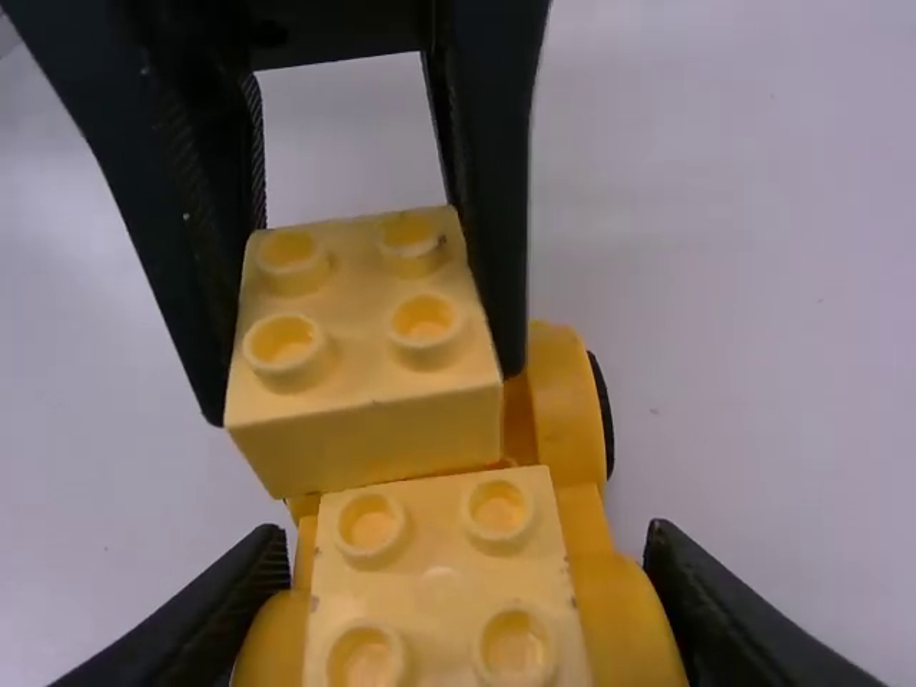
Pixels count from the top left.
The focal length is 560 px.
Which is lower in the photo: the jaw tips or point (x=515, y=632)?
Point (x=515, y=632).
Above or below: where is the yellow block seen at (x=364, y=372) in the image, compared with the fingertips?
Above.
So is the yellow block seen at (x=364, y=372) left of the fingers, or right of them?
Left.
